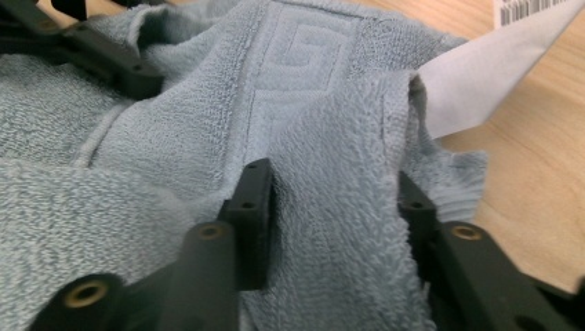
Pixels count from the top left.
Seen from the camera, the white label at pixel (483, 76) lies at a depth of 127 millimeters.
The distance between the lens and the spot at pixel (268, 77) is 176 millimeters.
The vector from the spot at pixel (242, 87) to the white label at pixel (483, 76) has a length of 120 millimeters.
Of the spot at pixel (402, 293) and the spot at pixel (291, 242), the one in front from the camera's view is the spot at pixel (402, 293).
